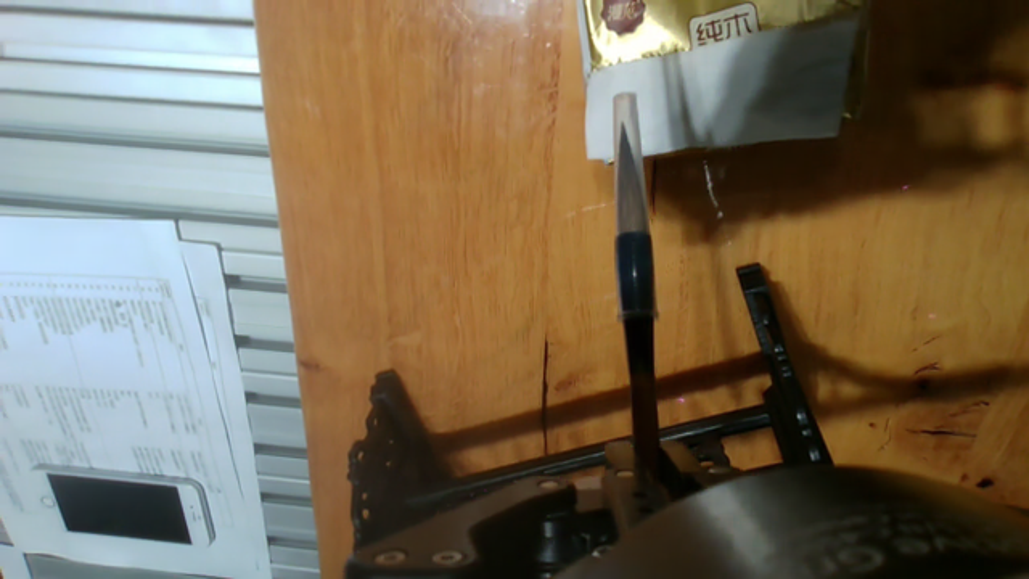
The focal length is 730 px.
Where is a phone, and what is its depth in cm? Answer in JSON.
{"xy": [131, 505], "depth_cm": 57.0}
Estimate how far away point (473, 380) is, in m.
0.483
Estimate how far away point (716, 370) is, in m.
0.460
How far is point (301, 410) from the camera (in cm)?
51.4
